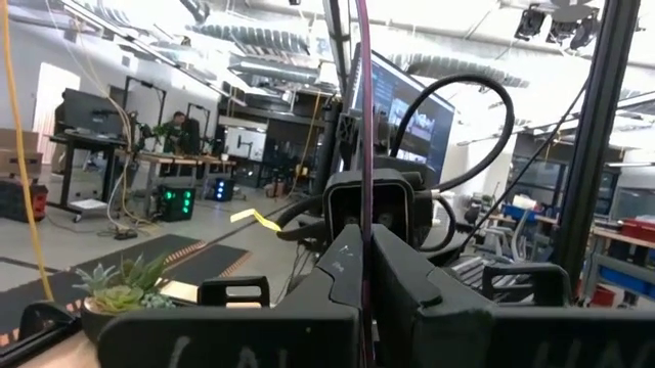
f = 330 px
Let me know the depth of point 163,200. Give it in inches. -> 172.2 in
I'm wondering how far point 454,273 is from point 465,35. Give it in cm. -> 401.0 cm
